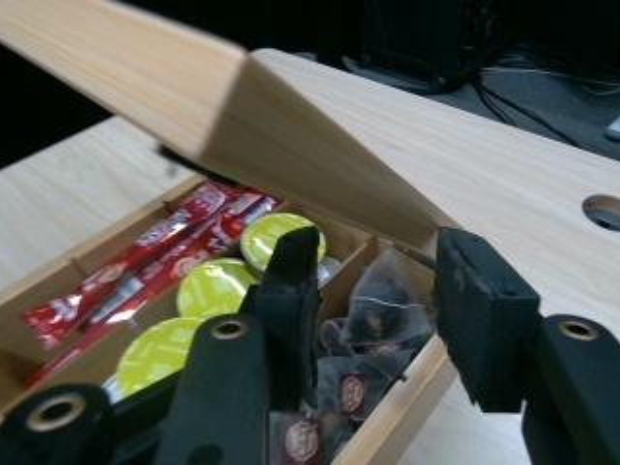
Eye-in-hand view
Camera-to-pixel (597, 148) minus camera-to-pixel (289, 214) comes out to 116 cm.
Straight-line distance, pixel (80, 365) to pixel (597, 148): 173 cm.
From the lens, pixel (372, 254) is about 27 cm away.
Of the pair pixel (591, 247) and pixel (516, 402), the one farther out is pixel (591, 247).
